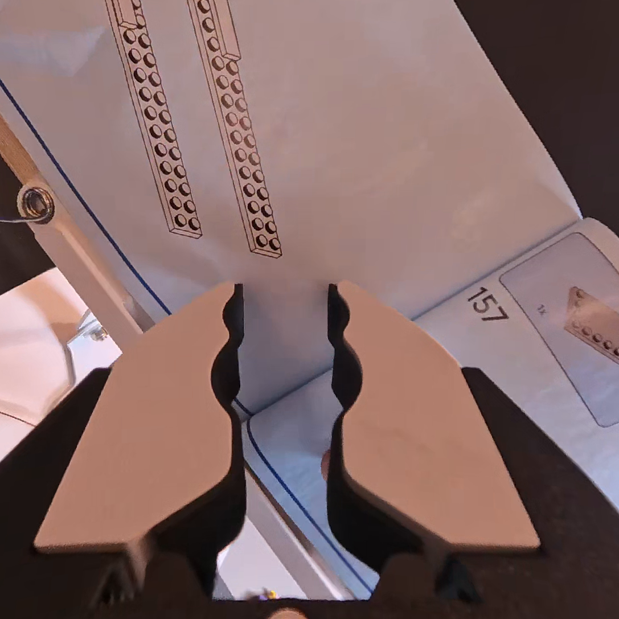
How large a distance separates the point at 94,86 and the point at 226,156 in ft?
0.148

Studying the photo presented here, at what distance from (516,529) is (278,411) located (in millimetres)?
92

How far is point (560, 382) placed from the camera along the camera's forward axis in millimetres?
135

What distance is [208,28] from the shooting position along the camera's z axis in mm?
131

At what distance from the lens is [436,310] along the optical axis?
139mm

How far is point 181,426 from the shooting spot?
3.12 inches

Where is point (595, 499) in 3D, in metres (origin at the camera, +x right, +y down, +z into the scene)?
(0.042, 0.028, 0.070)

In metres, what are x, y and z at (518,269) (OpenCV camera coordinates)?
(0.059, -0.011, 0.134)

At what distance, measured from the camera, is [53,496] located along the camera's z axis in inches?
2.61

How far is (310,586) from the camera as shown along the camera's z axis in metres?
0.157

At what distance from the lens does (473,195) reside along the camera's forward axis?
5.25 inches

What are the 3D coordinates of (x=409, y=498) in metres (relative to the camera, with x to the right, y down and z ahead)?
(0.015, 0.028, 0.069)

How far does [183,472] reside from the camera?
0.071 meters

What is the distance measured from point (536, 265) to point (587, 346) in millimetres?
27

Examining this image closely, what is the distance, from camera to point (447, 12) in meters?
0.127
